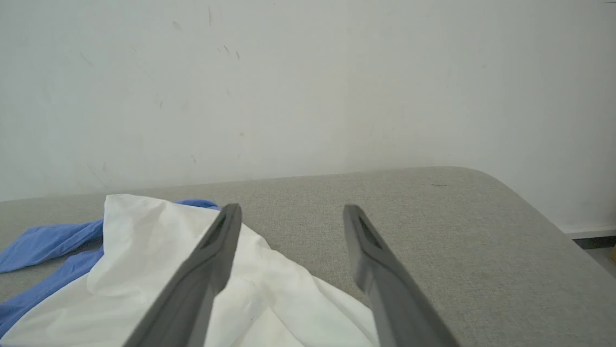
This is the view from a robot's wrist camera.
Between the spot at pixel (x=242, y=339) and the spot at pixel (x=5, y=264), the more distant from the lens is the spot at pixel (x=5, y=264).
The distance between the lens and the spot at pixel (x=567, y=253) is 29.3 cm.
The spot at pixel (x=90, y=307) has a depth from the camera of 23.6 cm.
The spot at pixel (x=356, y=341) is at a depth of 20.3 cm.
